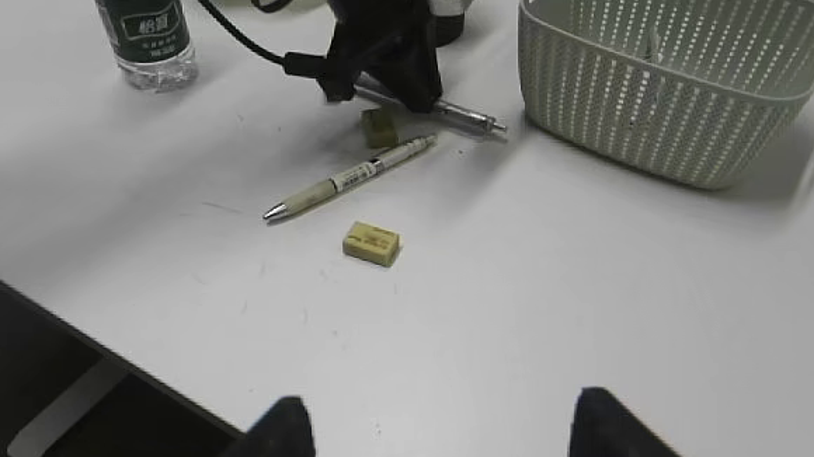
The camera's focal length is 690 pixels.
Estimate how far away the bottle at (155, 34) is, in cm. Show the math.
True span ≈ 5.5 cm
Endpoints: (112, 47), (185, 26)
Apparent span = √((185 − 112)² + (47 − 26)²) = 76 px
Distance from the camera = focal length × true span ÷ apparent span = 690 × 5.5 ÷ 76 = 49.9 cm
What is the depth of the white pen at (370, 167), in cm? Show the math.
True span ≈ 14.3 cm
Endpoints: (264, 220), (435, 136)
Apparent span = √((435 − 264)² + (220 − 136)²) = 191 px
Distance from the camera = focal length × true span ÷ apparent span = 690 × 14.3 ÷ 191 = 51.7 cm
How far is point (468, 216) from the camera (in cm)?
47.4
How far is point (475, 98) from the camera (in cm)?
55.7
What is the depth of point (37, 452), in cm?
107.2
